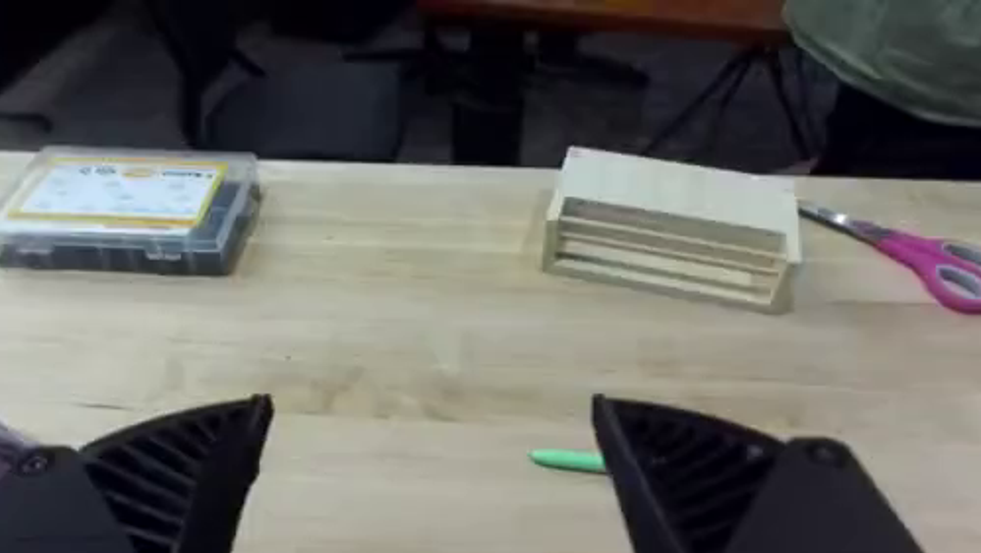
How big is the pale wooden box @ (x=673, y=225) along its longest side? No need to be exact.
Approx. 7 inches
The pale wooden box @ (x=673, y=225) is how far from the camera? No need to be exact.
Approx. 22 inches
